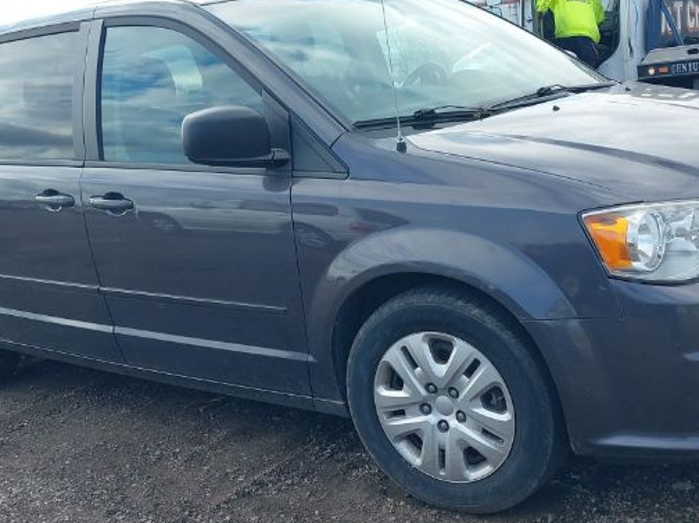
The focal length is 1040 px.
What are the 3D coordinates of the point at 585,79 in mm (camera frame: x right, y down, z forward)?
(1036, -794, 4580)

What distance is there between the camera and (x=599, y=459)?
3.20m

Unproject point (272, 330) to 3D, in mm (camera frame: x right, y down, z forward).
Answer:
(-284, 257, 3848)

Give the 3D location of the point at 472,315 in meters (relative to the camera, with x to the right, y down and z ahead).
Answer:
(0.38, 0.17, 3.22)

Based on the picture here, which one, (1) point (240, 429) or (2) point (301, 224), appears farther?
(1) point (240, 429)

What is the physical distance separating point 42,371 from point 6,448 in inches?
45.9

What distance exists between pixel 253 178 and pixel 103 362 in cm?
141

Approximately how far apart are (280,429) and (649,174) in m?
2.04

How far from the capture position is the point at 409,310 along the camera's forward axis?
337cm

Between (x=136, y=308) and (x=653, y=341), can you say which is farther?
(x=136, y=308)

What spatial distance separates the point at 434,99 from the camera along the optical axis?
395cm

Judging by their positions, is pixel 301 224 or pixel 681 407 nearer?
pixel 681 407

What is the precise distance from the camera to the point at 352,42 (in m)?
4.10

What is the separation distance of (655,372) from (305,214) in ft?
4.30

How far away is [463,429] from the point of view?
11.0ft

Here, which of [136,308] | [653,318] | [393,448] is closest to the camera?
[653,318]

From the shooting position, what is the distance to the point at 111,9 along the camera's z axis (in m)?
4.48

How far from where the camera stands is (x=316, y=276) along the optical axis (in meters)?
3.62

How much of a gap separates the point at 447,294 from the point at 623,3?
7298 mm

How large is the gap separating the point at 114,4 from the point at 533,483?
8.86 feet

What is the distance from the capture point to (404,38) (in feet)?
14.0

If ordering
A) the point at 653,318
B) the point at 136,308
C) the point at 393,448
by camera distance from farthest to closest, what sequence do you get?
1. the point at 136,308
2. the point at 393,448
3. the point at 653,318

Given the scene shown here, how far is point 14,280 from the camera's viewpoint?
16.3 ft
